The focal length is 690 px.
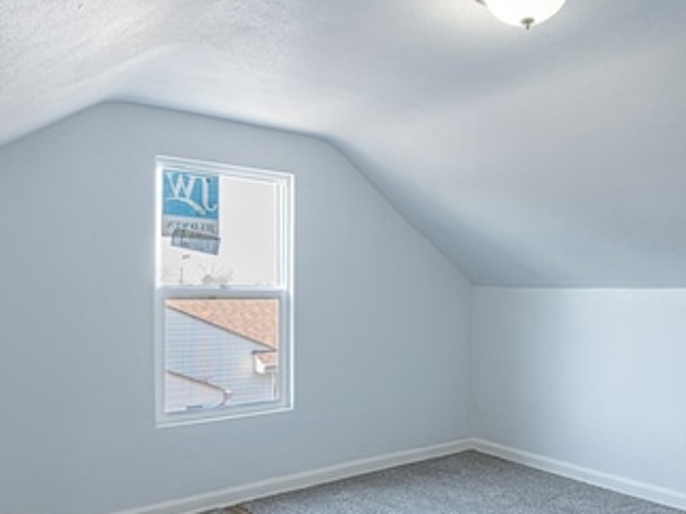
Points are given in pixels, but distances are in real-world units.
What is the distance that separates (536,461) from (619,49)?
304 centimetres

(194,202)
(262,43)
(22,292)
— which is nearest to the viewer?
(262,43)

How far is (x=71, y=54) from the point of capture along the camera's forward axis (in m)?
2.15

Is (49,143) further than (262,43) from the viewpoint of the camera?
Yes

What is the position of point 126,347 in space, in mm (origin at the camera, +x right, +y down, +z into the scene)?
(-1099, 471, 3631)

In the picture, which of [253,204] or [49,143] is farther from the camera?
[253,204]

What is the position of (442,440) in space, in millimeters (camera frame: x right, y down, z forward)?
(738, 1352, 4913)

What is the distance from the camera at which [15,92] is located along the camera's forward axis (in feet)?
7.56

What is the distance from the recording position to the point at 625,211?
3386 millimetres

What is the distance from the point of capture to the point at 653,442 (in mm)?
3852

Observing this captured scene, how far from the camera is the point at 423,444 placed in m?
4.80

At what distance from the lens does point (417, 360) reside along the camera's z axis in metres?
4.77

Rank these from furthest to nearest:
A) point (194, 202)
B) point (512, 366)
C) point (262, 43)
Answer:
1. point (512, 366)
2. point (194, 202)
3. point (262, 43)

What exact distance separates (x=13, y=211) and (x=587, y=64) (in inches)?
103

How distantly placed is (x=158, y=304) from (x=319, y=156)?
4.42 feet

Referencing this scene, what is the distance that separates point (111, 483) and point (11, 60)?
92.8 inches

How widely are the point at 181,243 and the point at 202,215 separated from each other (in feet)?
0.66

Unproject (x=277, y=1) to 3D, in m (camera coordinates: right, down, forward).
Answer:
(-0.20, -0.82, 2.32)

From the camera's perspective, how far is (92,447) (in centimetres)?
350

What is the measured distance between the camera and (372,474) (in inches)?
174

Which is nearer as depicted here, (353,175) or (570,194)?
(570,194)

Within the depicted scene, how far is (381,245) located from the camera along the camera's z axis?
462cm

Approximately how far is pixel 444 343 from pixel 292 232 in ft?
4.84
